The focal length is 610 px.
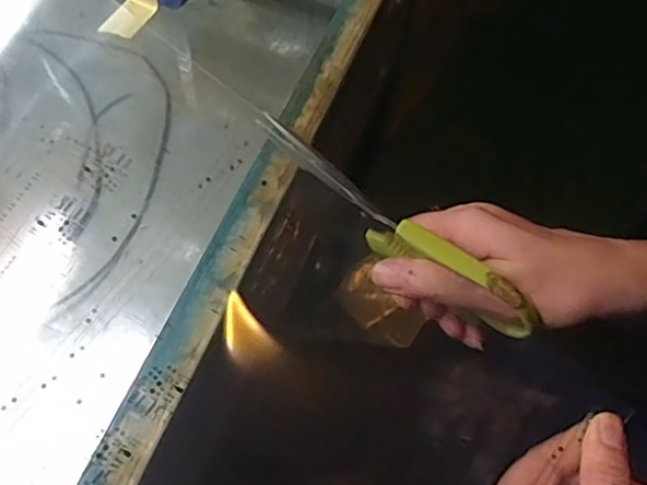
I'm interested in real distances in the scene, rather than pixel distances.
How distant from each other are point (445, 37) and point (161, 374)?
1.406 metres

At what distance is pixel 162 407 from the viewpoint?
26.5 centimetres

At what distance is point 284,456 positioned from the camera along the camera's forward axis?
507 mm

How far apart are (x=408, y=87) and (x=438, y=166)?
215mm

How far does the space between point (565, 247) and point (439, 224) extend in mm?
60

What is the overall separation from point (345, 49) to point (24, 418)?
0.867 ft

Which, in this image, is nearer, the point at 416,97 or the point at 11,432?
the point at 11,432

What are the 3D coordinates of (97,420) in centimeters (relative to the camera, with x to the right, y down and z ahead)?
(-9.6, 7.5, 25.9)

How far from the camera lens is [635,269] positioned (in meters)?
0.290

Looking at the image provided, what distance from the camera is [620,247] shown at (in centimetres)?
29.8

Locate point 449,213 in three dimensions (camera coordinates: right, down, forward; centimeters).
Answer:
(6.3, -1.5, 30.8)

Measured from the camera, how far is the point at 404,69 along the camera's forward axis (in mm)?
1476

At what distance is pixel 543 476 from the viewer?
287 mm

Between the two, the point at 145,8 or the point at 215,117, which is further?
the point at 215,117

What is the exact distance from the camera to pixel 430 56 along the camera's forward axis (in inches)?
58.85

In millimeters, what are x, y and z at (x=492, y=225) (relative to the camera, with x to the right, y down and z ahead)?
(82, -8, 297)

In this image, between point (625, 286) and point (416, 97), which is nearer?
point (625, 286)

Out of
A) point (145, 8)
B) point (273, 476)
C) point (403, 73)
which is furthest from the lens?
point (403, 73)

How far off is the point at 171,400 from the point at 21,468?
0.064 meters

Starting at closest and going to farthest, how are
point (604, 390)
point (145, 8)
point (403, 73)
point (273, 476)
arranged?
point (145, 8)
point (604, 390)
point (273, 476)
point (403, 73)

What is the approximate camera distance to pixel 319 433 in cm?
50.4

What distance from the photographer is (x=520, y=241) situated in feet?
0.948

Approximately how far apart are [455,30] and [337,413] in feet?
4.203
